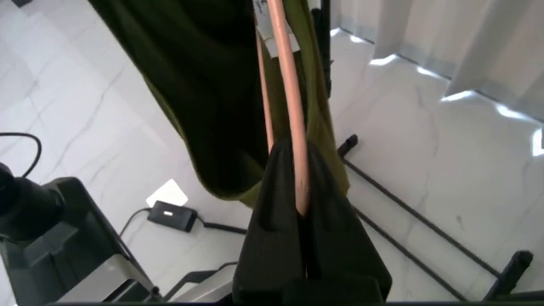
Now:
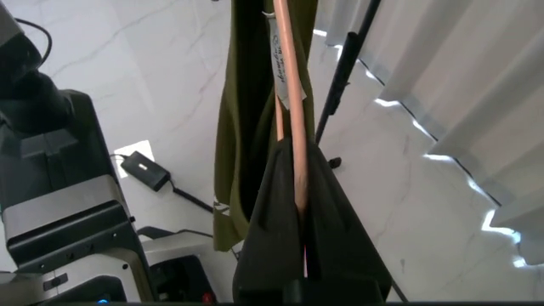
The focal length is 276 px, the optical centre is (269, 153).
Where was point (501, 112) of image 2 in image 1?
[509, 25]
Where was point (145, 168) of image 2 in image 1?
[171, 214]
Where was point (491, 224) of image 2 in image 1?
[542, 146]
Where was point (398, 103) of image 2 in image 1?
[395, 56]
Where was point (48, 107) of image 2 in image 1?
[35, 208]
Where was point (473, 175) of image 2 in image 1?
[503, 100]
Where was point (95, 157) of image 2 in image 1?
[99, 239]
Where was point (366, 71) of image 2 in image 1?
[351, 37]
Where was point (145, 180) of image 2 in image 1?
[175, 225]
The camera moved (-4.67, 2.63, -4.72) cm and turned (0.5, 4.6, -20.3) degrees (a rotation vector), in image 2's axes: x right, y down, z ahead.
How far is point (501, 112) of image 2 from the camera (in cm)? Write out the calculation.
Same point in image 1: (509, 25)
Lens distortion: too large to triangulate
Depth: about 108.2 cm
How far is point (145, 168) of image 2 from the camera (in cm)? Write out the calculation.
Same point in image 1: (171, 214)
Lens distortion: small
Without the rotation = (171, 214) rotated by (-0.5, -4.6, 20.3) degrees = (129, 175)
Parallax in x = 129 - 145 = -16 px
Pixels from centre = 129 - 269 = -140 px
Depth = (focal length * move right - pixels from centre * move ahead) / parallax = (276 * (-4.67) - (-140) * (-4.72)) / (-16) = (-1288.92 - 660.8) / (-16) = -1949.72 / (-16) = 121.9 cm
